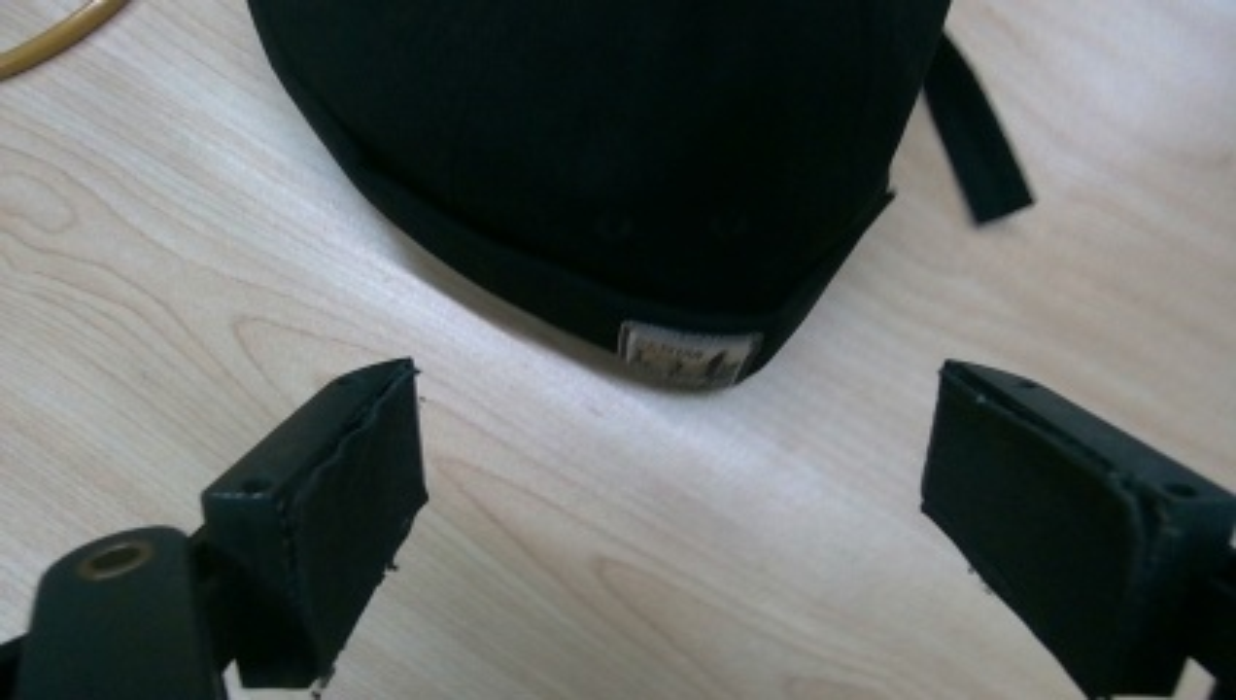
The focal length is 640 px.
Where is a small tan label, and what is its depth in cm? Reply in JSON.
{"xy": [689, 354], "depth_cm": 15.2}
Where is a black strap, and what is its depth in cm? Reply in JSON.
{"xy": [975, 135], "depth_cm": 20.4}
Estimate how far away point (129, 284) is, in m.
0.172
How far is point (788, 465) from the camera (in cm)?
17.8
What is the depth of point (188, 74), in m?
0.186
